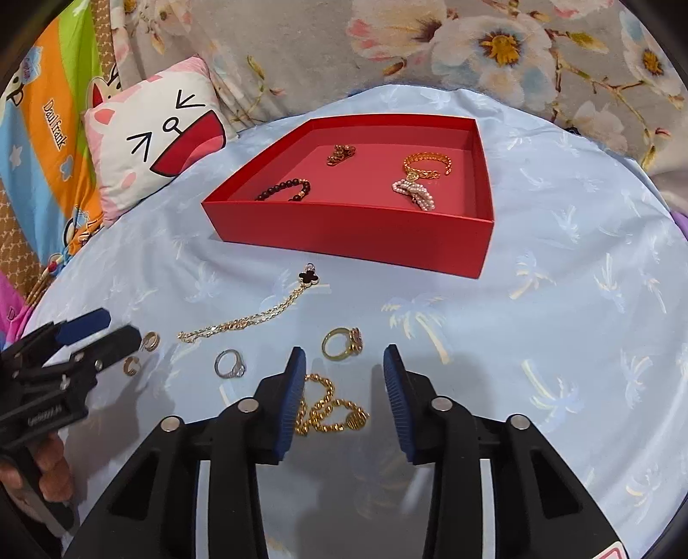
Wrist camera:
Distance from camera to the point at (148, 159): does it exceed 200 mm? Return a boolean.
true
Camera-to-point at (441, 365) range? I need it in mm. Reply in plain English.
Depth: 134 mm.
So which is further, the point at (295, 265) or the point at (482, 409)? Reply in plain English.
Probably the point at (295, 265).
